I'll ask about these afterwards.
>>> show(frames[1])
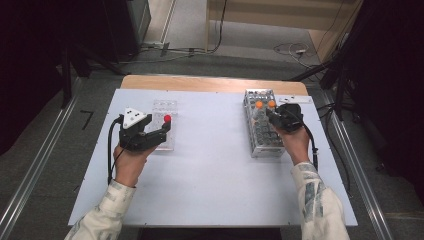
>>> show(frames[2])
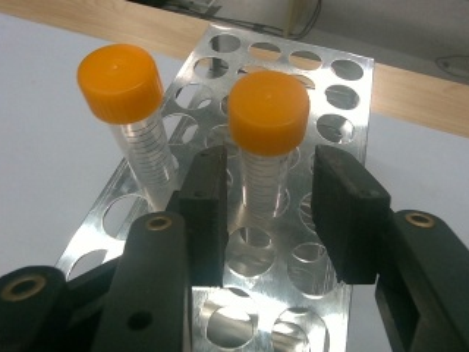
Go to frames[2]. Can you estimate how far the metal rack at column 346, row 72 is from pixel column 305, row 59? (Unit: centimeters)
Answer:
Around 2.6 cm.
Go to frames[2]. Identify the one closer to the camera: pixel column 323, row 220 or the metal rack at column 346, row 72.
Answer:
Pixel column 323, row 220.
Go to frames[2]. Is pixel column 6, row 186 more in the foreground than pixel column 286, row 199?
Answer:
Nope.
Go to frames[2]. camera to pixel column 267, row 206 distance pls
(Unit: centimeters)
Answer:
Around 11.3 cm.
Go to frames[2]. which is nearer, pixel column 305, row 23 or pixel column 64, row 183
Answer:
Pixel column 64, row 183.
